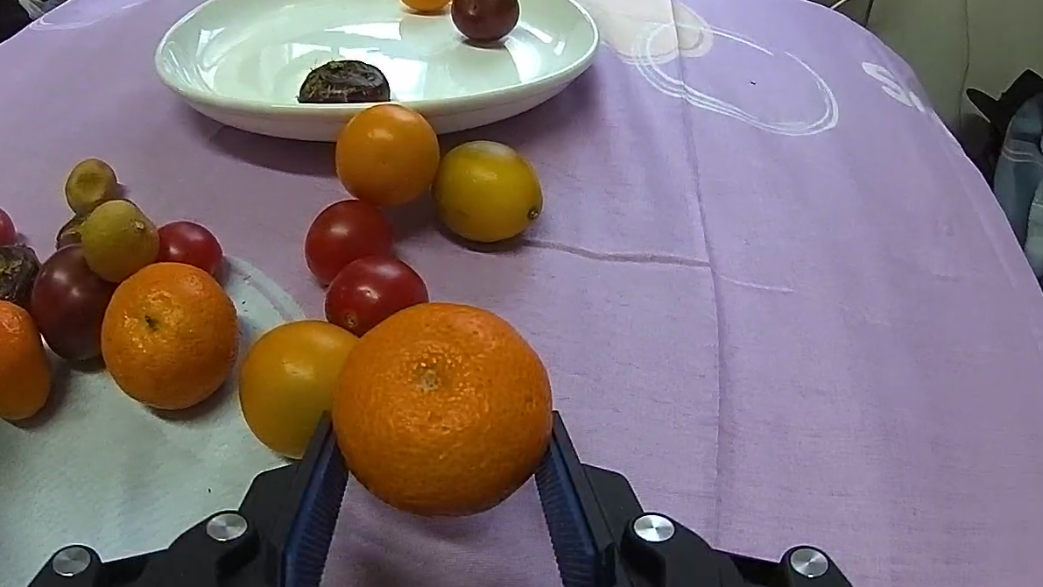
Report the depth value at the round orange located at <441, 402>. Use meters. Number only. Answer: 0.097
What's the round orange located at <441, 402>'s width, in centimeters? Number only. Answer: 4.4
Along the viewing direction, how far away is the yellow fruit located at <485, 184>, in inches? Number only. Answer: 7.3
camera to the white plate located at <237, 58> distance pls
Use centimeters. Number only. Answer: 30.0
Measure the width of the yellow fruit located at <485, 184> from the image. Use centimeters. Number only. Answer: 3.8
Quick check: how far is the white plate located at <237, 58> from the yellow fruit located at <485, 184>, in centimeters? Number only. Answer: 21.3
